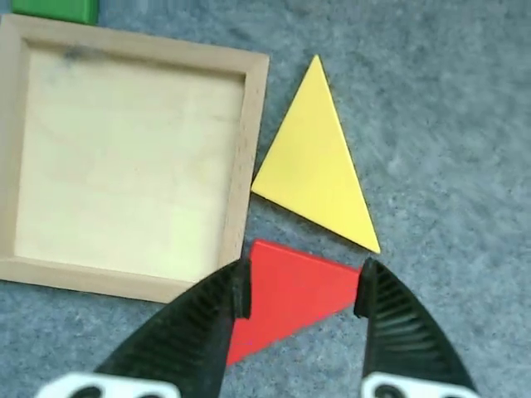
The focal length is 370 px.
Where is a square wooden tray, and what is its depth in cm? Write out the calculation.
Location: (129, 128)
Endpoints: (97, 292), (136, 33)
Span in the image = √((136 − 97)² + (292 − 33)²) = 262 px
Real span ≈ 12.2 cm
Depth = focal length × real span ÷ span in the image = 370 × 12.2 ÷ 262 = 17.2 cm
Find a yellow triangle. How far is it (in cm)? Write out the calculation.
Location: (307, 174)
Endpoints: (252, 184), (349, 153)
Span in the image = √((349 − 252)² + (184 − 153)²) = 102 px
Real span ≈ 4.8 cm
Depth = focal length × real span ÷ span in the image = 370 × 4.8 ÷ 102 = 17.4 cm
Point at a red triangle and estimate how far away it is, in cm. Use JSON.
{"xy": [299, 288], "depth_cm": 18.0}
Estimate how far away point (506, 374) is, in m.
0.192
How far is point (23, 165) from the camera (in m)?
0.182
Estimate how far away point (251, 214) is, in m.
0.186
